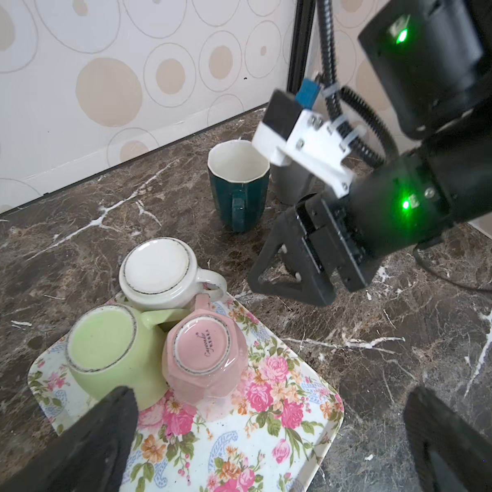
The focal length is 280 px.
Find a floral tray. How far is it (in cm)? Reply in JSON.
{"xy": [258, 449], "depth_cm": 28.6}
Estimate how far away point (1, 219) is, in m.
0.424
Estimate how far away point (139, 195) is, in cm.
47.3
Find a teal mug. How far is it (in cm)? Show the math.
Pixel: (237, 162)
Endpoints: (212, 189), (268, 181)
Apparent size = sqrt((268 - 212)^2 + (189 - 181)^2) = 57 px
Real size: about 7.6 cm
Distance from the camera = focal length * real size / apparent size = 280 * 7.6 / 57 = 37.3 cm
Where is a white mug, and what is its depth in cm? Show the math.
Pixel: (163, 279)
Endpoints: (163, 237), (178, 308)
Apparent size = sqrt((178 - 163)^2 + (308 - 237)^2) = 73 px
Real size: about 8.1 cm
Distance from the camera = focal length * real size / apparent size = 280 * 8.1 / 73 = 31.1 cm
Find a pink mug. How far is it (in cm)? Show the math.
Pixel: (206, 356)
Endpoints: (171, 330), (239, 383)
Apparent size = sqrt((239 - 171)^2 + (383 - 330)^2) = 86 px
Real size: about 7.3 cm
Distance from the camera = focal length * real size / apparent size = 280 * 7.3 / 86 = 23.8 cm
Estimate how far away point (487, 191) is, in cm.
15.1
